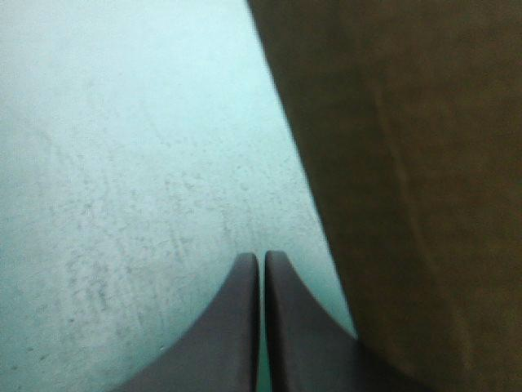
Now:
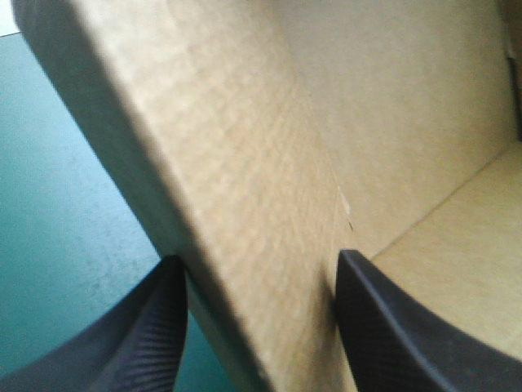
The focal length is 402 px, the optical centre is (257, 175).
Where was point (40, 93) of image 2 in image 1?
[89, 26]
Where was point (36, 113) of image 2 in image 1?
[82, 41]
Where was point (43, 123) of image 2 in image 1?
[87, 51]
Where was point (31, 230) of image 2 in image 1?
[55, 140]
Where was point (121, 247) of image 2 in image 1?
[145, 178]
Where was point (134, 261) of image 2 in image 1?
[155, 195]
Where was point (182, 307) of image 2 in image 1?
on the gripper
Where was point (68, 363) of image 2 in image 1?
on the gripper
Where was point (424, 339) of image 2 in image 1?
on the gripper
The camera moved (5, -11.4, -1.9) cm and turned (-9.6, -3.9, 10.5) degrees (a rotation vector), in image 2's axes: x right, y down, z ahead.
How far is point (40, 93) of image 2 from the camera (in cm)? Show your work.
Same point in image 1: (89, 26)
Lens distortion: small
Without the rotation = (89, 26) rotated by (9.6, 3.9, -10.5) degrees = (78, -17)
Parallax in y = -17 − 93 = -110 px
Pixels from centre = -17 − 175 = -192 px
Depth = (focal length × move down − pixels from centre × move ahead) / parallax = (402 × (-11.4) − (-192) × (-1.9)) / (-110) = (-4582.8 − 364.8) / (-110) = -4947.6 / (-110) = 45.0 cm
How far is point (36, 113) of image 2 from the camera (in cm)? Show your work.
Same point in image 1: (82, 41)
Lens distortion: small
Without the rotation = (82, 41) rotated by (9.6, 3.9, -10.5) degrees = (75, 1)
Parallax in y = 1 − 113 = -112 px
Pixels from centre = 1 − 175 = -174 px
Depth = (focal length × move down − pixels from centre × move ahead) / parallax = (402 × (-11.4) − (-174) × (-1.9)) / (-112) = (-4582.8 − 330.6) / (-112) = -4913.4 / (-112) = 43.9 cm
